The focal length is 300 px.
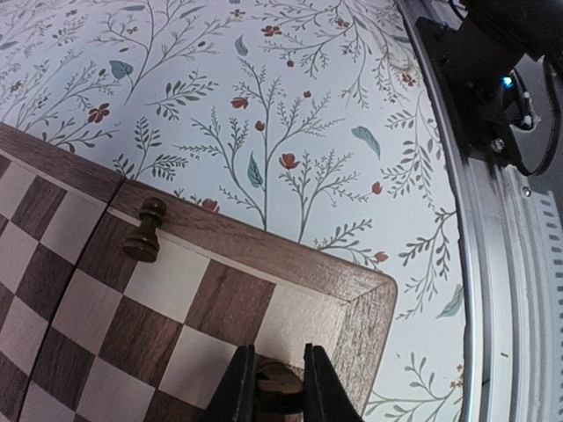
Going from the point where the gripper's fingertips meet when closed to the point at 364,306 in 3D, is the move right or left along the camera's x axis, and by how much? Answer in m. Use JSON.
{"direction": "right", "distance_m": 0.037}

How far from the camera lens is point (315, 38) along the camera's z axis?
240 mm

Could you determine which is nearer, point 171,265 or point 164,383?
point 164,383

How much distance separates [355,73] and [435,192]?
116mm

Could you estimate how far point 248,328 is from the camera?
11.5cm

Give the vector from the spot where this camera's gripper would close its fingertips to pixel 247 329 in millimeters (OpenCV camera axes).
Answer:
(-13, -2, 21)

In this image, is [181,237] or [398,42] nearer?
[181,237]

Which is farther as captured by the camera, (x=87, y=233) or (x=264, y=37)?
(x=264, y=37)

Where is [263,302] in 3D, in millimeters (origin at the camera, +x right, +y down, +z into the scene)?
(-6, 40, 120)

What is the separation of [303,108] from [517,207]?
0.185 metres

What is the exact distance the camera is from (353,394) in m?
0.107

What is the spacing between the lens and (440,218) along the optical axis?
174 millimetres

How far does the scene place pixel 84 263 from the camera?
116 mm

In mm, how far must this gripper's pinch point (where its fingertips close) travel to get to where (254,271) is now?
41

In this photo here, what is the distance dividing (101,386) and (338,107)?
21.6 cm

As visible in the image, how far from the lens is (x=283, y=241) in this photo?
0.434 feet

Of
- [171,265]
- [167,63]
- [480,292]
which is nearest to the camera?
[171,265]

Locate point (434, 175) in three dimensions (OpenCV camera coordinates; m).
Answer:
(0.108, -0.022, 0.189)

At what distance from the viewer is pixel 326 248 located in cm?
15.9

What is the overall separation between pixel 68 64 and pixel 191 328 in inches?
9.97

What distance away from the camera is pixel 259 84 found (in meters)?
0.206

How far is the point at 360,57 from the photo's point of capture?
0.768 ft

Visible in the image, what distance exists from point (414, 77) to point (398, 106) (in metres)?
0.051

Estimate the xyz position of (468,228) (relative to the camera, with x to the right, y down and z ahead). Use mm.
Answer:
(127, 14, 174)

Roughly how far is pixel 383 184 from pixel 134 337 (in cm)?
16.1

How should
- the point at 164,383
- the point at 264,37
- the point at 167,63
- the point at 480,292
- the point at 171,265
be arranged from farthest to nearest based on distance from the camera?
the point at 264,37 → the point at 167,63 → the point at 480,292 → the point at 171,265 → the point at 164,383

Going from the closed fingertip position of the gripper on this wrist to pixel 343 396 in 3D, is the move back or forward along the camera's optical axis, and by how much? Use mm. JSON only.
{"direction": "back", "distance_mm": 32}
